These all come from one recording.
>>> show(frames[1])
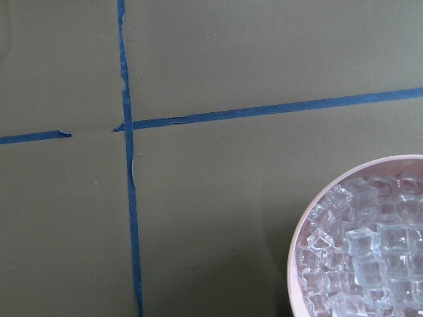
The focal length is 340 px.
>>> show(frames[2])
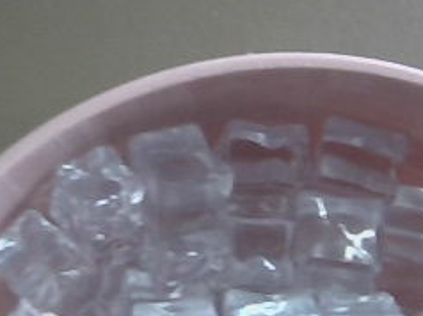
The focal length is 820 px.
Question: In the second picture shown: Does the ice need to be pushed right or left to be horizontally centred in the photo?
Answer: right

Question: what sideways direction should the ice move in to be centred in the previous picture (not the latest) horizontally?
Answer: left

